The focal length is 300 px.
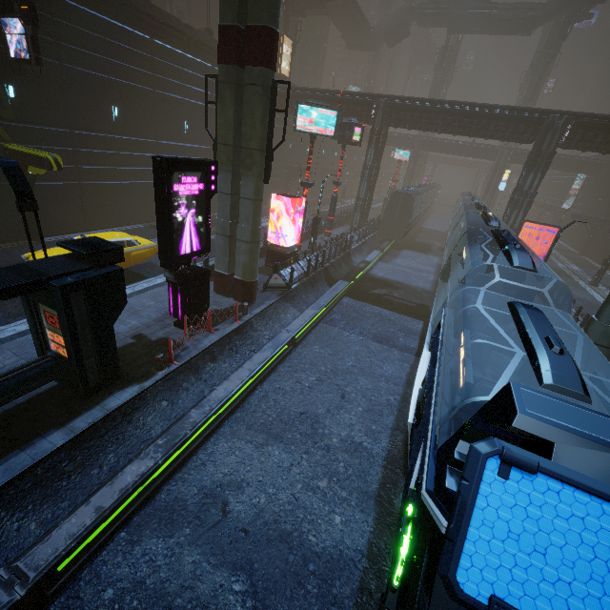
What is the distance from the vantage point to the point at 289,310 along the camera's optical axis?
16031mm

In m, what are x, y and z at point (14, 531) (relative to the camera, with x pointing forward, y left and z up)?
(6.07, 5.78, -4.51)

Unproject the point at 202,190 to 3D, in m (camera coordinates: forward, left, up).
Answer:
(10.45, 3.51, 3.94)

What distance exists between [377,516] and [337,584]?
73.1 inches

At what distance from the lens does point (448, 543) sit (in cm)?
264

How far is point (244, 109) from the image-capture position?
11.1m

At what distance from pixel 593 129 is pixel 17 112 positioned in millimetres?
36243

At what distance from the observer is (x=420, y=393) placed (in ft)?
28.3

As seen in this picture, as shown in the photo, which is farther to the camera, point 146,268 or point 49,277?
point 146,268

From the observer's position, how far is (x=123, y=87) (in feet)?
63.7

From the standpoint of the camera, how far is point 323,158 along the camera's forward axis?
50.8 m

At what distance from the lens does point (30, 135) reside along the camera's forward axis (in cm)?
1605

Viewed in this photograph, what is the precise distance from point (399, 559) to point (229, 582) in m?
4.24

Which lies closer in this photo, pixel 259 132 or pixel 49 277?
pixel 49 277

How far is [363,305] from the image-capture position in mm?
18938

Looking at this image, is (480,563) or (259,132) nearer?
(480,563)

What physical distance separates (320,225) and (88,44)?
19.4 m

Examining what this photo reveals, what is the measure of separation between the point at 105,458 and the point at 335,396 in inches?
283

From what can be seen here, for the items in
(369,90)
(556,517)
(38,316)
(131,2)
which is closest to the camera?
(556,517)

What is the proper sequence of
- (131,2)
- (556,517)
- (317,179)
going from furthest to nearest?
(317,179)
(131,2)
(556,517)

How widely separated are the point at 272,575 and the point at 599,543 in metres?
6.20

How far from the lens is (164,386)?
9.46 meters

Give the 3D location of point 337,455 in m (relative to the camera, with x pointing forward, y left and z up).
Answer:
(9.14, -0.99, -4.50)
